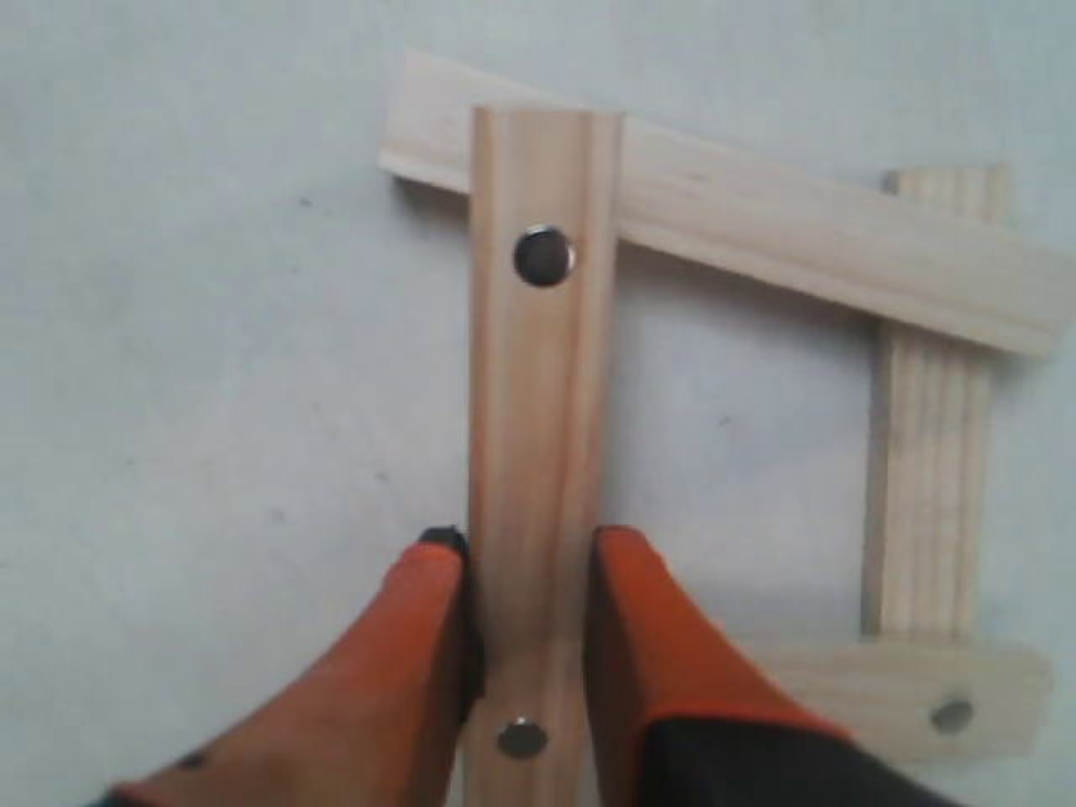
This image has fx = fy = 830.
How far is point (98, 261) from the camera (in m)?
0.128
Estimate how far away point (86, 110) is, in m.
0.122
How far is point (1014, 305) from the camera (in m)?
0.131
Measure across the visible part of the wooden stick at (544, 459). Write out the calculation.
True size ≈ 1.6 cm
Edge pixels: (471, 457), (600, 461)
Size in pixels = √((600 - 471)² + (461 - 457)²) = 129 px
